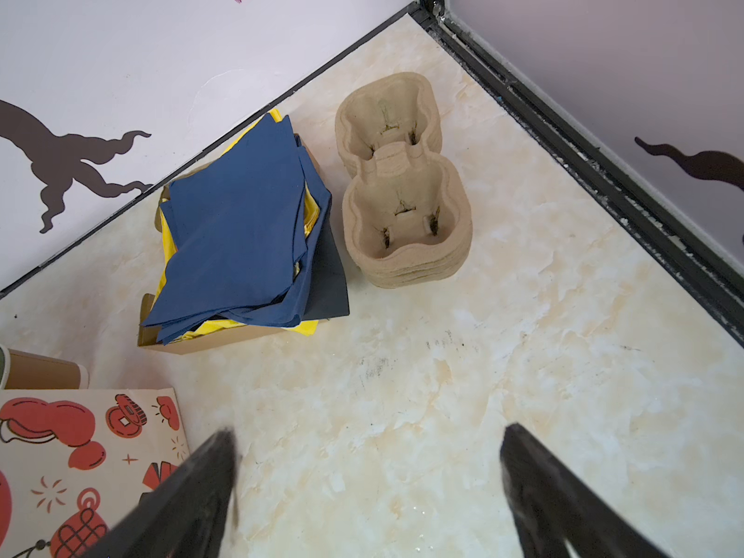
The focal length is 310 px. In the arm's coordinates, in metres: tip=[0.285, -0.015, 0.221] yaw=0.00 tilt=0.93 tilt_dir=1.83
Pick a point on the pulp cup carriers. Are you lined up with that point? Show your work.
Pulp cup carriers: at (401, 194)
Where the gripper would land if lowered vertically: (441, 424)
Gap right in the image ≈ -0.012 m
Gap up in the image ≈ 0.191 m
Image right, in the arm's axes = (cos(yaw), sin(yaw)) = (cos(0.00), sin(0.00)) = (1.000, 0.000)
Image up, in the arm's axes = (-sin(yaw), cos(yaw)) = (0.000, 1.000)
Move = gap right × image right + gap up × image up = -0.012 × (1.000, 0.000) + 0.191 × (0.000, 1.000) = (-0.012, 0.191) m
New position = tip + move = (0.285, -0.015) + (-0.012, 0.191) = (0.273, 0.176) m
Length of the move = √((-0.012)² + 0.191²) = 0.191 m
Lined up (within 0.02 m)? 0.191 ≥ 0.02, so no
